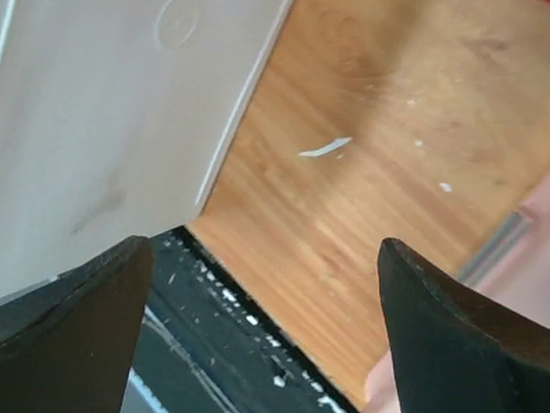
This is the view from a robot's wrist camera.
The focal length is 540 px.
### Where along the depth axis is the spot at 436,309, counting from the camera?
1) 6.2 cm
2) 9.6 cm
2

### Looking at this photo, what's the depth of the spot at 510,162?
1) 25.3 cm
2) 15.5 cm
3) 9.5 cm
1

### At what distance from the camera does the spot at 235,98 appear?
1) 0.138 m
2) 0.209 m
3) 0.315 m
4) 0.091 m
3

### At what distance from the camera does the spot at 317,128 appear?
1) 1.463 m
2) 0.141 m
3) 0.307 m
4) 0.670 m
3

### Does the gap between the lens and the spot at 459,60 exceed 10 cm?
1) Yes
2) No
1

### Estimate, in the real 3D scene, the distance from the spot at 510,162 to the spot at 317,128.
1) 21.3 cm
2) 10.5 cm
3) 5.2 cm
2

